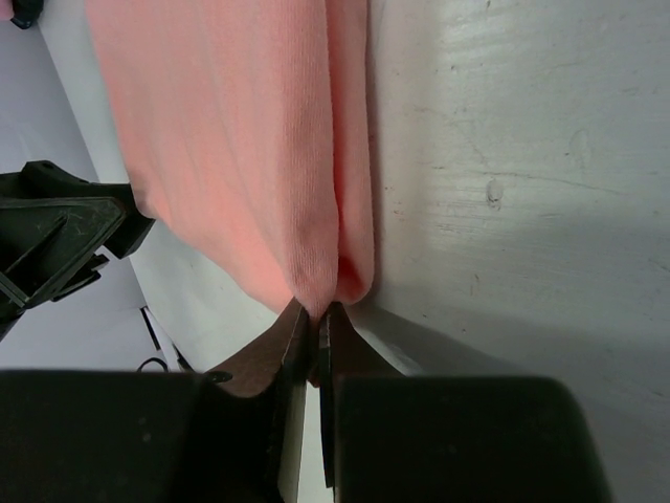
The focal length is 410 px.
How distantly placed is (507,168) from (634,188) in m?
0.022

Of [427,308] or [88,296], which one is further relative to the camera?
[88,296]

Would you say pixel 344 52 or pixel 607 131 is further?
pixel 344 52

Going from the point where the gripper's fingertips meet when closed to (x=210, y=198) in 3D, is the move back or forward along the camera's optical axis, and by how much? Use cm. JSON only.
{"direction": "forward", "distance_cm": 3.7}

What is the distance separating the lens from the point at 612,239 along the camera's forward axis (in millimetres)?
70

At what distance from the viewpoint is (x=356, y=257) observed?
0.123 metres

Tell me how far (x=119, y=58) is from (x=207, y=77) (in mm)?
98

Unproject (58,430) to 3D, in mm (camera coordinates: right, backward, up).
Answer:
(-22, -32, -14)

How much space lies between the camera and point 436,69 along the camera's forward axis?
8.6cm

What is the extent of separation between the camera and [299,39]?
0.095 m

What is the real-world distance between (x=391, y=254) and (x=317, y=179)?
3.1 centimetres

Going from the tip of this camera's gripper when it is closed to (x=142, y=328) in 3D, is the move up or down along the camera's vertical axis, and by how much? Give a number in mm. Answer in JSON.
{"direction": "down", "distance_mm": 126}

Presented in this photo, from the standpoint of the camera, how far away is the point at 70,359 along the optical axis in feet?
2.484

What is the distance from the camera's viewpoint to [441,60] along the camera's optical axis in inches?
3.30

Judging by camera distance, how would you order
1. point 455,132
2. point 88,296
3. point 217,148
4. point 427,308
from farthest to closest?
point 88,296
point 217,148
point 427,308
point 455,132

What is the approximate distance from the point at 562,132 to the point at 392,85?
1.65 inches

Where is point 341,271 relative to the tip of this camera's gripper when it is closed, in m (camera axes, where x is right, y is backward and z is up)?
(0.008, 0.022, 0.012)

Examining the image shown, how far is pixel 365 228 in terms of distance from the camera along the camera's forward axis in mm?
118

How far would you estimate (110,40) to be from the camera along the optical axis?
0.710 feet

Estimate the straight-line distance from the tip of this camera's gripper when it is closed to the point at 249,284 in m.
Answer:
0.047

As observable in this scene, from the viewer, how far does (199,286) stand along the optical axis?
0.348 m

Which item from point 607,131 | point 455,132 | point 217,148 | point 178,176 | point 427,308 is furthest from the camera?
point 178,176

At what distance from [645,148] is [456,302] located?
55 mm

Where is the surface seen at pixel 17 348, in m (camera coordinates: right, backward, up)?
(-0.553, -0.704, -0.157)

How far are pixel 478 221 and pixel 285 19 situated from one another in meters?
0.064

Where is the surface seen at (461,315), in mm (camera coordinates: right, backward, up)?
(33, -106, -15)
